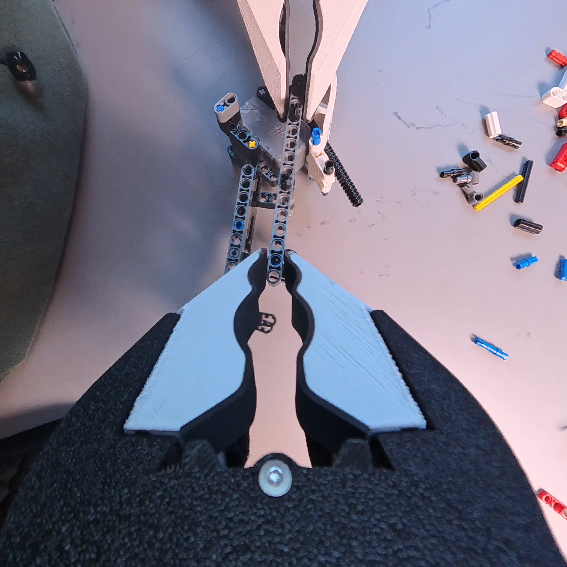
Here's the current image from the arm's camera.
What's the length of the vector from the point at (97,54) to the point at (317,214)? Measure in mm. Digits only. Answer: 200
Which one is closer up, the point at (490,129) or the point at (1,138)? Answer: point at (1,138)
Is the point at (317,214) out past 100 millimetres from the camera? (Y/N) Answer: Y
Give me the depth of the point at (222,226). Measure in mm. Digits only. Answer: 223
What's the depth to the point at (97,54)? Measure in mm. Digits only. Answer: 221
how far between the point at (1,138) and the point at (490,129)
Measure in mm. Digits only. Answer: 310
